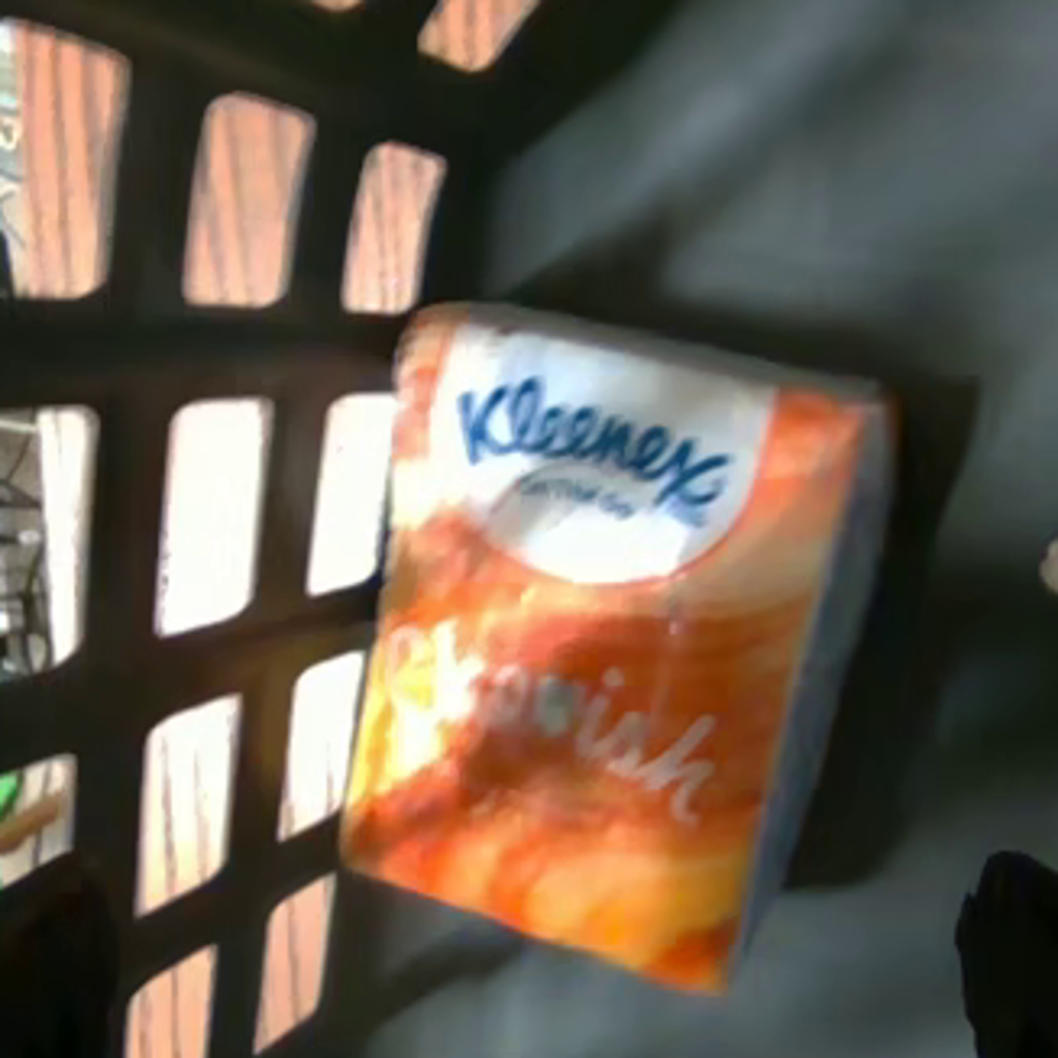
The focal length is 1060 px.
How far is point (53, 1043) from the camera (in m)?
0.088
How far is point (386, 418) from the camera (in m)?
0.130
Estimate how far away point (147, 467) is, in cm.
10.2
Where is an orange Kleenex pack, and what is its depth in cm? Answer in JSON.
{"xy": [639, 477], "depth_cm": 11.1}
